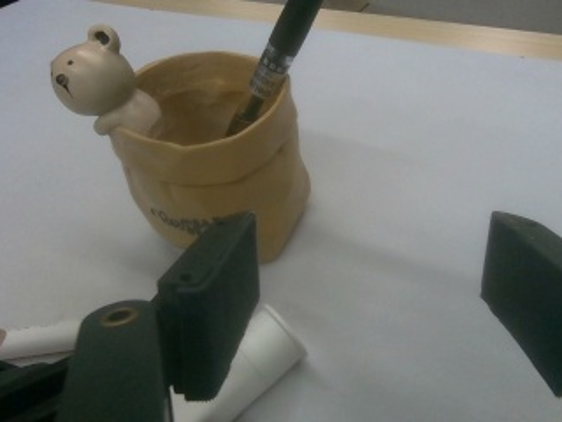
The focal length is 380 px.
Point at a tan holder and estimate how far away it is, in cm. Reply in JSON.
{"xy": [206, 176], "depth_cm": 14.2}
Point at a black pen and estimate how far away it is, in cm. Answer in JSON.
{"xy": [269, 69], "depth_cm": 14.9}
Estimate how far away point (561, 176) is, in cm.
22.0
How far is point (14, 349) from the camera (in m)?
0.160
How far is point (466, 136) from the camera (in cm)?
24.8
